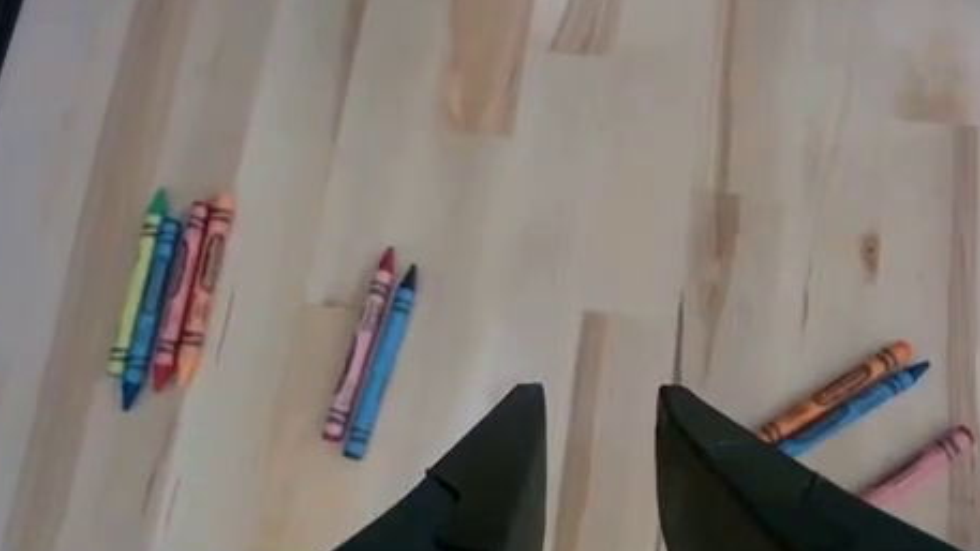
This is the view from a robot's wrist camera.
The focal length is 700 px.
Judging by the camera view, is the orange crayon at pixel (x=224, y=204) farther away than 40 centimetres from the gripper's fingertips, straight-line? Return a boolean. false
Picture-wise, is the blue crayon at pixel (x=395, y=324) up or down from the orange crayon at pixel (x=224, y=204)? down
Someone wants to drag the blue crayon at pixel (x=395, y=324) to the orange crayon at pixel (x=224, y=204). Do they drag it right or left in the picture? left
